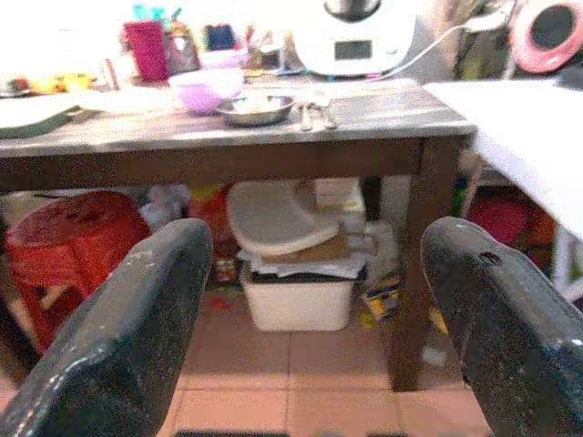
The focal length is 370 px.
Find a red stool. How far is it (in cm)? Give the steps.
Pixel: (76, 237)
Edges: (21, 295), (115, 191)
Apparent span = √((115 − 21)² + (295 − 191)²) = 140 px
Physical span ≈ 33.2 cm
Depth = focal length × physical span / apparent span = 370 × 33.2 / 140 = 87.7 cm
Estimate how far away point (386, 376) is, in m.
0.985
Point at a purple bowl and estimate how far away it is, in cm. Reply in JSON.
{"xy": [205, 88], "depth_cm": 63.3}
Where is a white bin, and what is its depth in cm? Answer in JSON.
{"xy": [297, 274], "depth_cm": 101.2}
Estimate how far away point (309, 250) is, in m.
1.026
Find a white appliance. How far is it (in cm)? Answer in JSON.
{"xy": [351, 35], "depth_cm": 88.1}
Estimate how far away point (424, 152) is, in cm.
58.4
